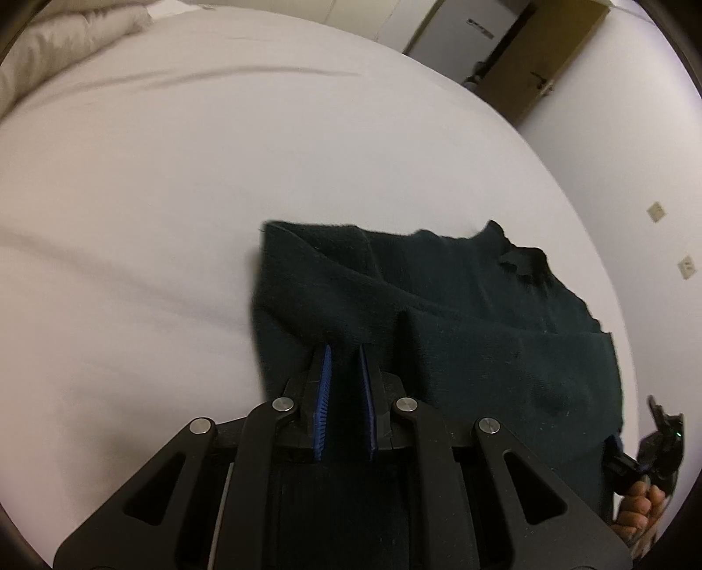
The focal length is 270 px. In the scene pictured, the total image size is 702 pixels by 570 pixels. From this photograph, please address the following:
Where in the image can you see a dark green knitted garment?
(461, 307)

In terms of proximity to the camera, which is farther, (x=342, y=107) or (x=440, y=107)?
(x=440, y=107)

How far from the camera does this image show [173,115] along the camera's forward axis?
11.3cm

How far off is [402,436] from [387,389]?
0.020m

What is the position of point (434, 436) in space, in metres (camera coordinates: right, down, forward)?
(0.024, 0.041, 0.061)

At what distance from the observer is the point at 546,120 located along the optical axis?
1.356m

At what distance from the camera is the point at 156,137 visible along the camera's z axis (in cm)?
10.1

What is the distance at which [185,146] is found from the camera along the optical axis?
0.108 metres

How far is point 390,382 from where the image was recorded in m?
0.088

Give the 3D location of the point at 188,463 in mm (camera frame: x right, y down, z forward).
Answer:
(-39, 46, 49)

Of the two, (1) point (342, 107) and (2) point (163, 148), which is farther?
(1) point (342, 107)

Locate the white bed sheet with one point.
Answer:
(175, 175)

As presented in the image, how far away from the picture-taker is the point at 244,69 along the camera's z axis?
172 mm

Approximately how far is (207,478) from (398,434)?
54 mm

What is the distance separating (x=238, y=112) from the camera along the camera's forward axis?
135mm

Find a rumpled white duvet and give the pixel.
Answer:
(66, 39)

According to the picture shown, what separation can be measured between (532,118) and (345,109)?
7.661 ft

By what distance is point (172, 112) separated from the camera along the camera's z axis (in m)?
0.113

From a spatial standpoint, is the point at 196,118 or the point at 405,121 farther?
the point at 405,121

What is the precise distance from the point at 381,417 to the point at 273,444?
0.032 metres
